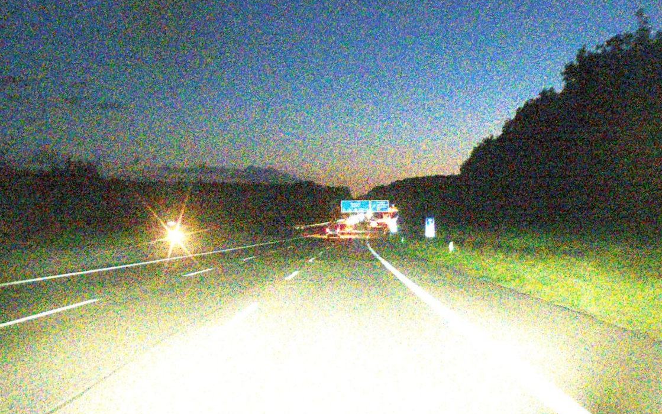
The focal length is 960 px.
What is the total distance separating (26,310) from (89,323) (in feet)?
9.58

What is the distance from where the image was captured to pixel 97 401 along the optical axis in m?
8.74

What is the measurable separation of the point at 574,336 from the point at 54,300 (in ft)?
38.9

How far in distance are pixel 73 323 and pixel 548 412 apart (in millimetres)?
9730

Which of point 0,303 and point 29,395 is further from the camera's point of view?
point 0,303

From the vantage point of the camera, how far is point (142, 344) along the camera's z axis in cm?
1324

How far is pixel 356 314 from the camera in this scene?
18.7 meters

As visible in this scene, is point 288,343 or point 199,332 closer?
point 288,343

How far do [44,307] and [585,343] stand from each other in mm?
11016

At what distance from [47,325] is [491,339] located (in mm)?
7143

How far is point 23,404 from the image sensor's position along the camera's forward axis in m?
8.52

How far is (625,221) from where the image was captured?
36.2 m

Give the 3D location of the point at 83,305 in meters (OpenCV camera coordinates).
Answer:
(-5.11, 1.94, 19.86)

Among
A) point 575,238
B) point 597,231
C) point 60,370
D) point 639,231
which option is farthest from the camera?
point 575,238

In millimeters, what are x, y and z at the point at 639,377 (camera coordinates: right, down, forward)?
(3487, 1833, 10659)

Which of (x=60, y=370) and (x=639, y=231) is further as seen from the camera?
(x=639, y=231)

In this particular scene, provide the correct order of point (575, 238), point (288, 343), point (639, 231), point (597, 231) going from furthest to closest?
point (575, 238) > point (597, 231) > point (639, 231) > point (288, 343)

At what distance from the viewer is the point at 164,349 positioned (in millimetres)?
12658

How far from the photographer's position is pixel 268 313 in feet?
61.0

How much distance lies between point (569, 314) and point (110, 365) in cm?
1086

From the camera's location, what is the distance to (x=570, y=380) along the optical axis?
33.7 ft

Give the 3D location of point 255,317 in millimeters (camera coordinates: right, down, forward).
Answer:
(-1400, 1957, 17738)

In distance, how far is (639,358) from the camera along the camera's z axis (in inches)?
486
